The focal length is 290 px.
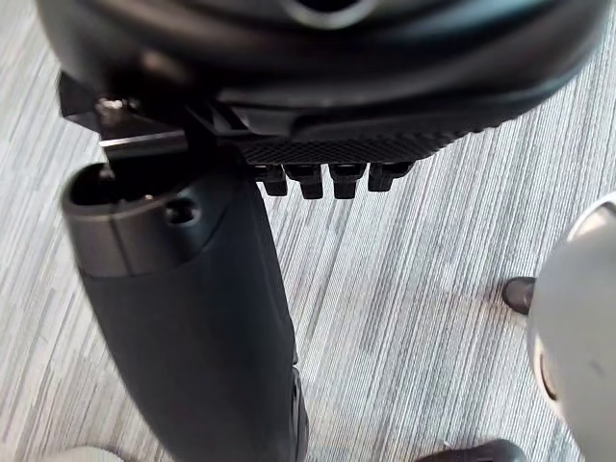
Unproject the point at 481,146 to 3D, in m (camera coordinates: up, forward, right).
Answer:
(0.168, 0.569, 0.325)

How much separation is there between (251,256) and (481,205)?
581 mm

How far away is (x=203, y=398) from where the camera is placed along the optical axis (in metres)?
0.067

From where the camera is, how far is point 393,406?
1.682ft

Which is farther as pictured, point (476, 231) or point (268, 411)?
point (476, 231)

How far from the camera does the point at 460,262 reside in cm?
53.3

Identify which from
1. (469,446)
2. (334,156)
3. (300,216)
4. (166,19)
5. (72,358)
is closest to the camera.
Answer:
(166,19)

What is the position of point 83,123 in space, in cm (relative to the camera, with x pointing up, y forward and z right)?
(2.0, 5.4, -4.3)

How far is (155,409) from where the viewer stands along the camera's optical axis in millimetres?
66

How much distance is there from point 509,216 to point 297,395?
55.9cm

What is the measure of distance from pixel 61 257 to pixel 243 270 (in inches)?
44.91

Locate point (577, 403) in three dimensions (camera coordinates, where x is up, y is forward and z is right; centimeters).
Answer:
(-9.4, 15.6, 14.4)

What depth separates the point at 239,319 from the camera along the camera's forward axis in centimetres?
6.4

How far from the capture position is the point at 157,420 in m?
0.068

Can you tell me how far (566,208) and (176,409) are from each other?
25.24 inches

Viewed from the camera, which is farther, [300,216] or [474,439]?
[300,216]

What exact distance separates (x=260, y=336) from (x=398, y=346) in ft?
1.721

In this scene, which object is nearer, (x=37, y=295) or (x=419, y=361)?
(x=419, y=361)

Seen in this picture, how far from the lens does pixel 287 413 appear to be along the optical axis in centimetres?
8.8

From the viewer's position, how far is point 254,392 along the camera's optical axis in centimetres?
7.3

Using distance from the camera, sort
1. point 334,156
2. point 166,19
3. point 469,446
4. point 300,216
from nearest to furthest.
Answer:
1. point 166,19
2. point 334,156
3. point 469,446
4. point 300,216

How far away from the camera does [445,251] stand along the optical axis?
0.546m
